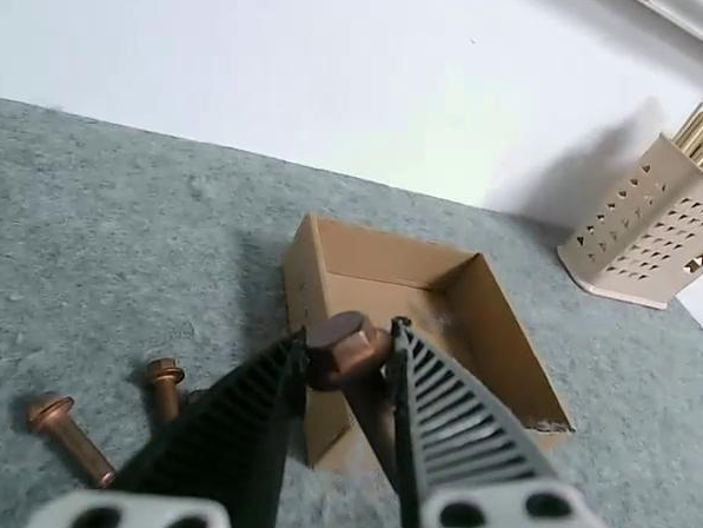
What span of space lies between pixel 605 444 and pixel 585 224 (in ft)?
0.912

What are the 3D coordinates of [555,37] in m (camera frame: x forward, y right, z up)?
(0.494, 0.189, 0.210)

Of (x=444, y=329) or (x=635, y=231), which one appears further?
(x=635, y=231)

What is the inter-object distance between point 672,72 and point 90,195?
22.59 inches

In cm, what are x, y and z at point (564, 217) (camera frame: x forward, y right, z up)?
(69.1, 27.7, 6.0)

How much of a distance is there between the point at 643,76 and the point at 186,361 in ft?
1.749

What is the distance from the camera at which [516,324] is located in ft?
1.252

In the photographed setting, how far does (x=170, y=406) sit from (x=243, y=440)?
0.620 feet

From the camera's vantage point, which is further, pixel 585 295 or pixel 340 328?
pixel 585 295

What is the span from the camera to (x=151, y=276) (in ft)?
1.103

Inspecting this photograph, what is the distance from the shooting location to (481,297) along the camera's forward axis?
0.419m

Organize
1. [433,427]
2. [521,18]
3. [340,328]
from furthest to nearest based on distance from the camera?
1. [521,18]
2. [340,328]
3. [433,427]

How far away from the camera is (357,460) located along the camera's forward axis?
0.925ft

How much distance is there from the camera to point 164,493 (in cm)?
8.1

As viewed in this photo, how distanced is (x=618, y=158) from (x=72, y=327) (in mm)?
605

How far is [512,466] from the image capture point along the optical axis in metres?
0.081

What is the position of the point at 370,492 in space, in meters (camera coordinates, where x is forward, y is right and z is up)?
(0.288, 0.010, -0.123)

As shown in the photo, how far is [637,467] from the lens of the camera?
1.350 ft

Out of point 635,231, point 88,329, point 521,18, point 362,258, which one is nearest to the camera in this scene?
point 88,329

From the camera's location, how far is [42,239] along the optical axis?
1.058 ft

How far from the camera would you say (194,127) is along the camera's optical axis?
18.31 inches

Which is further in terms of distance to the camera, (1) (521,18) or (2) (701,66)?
(2) (701,66)

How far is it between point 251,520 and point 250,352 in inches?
9.84
